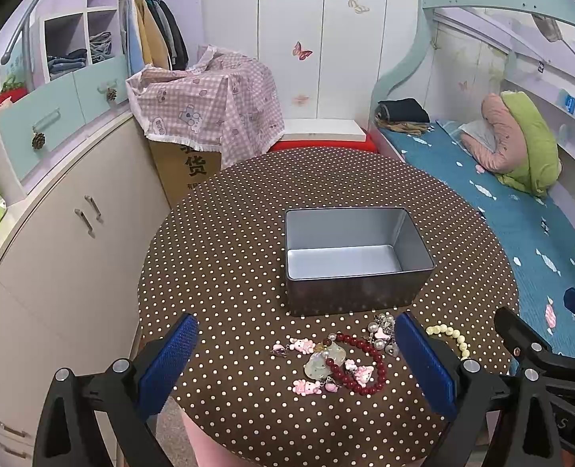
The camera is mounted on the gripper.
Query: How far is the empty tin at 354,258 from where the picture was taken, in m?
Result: 0.300 metres, roughly.
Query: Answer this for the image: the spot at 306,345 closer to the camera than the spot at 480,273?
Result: Yep.
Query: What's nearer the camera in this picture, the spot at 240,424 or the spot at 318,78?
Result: The spot at 240,424, I think.
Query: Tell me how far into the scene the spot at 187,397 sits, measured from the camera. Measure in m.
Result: Looks like 0.186 metres.
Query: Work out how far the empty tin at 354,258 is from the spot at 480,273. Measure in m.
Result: Roughly 0.197 metres.
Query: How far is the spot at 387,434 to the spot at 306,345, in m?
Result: I'd say 0.123 metres.
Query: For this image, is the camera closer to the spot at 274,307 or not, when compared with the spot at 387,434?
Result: Nope.
